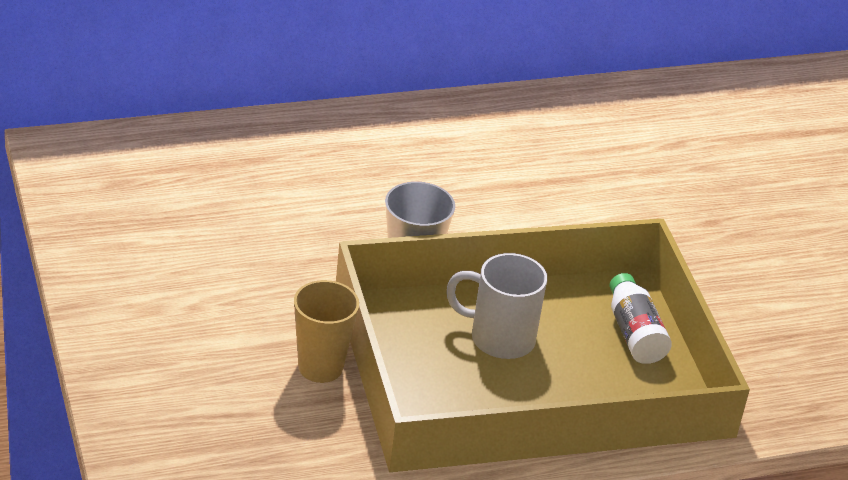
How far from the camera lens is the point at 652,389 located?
228.7 cm

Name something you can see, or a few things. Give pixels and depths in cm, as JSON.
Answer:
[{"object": "bottle", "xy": [639, 320], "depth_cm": 230.8}]

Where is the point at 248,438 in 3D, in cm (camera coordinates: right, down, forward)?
(-19.0, 21.5, 216.7)

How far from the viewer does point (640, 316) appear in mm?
2312

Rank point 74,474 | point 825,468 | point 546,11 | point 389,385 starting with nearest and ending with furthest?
point 389,385 → point 546,11 → point 74,474 → point 825,468

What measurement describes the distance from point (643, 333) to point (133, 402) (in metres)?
0.583

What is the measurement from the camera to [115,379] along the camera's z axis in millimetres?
2217

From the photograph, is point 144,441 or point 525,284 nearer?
point 144,441

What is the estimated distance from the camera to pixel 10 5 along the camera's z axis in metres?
2.436

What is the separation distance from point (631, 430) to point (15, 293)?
956 mm

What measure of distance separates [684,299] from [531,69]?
1.708ft

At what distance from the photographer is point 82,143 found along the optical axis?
2541mm

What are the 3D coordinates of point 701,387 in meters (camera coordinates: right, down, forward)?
(0.318, 0.169, 2.298)

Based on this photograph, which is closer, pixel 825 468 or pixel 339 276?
pixel 339 276

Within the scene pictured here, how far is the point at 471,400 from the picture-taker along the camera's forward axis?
2.243 m

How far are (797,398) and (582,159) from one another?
1.583 ft

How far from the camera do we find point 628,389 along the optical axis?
228.3 centimetres

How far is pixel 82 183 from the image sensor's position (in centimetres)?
247.9
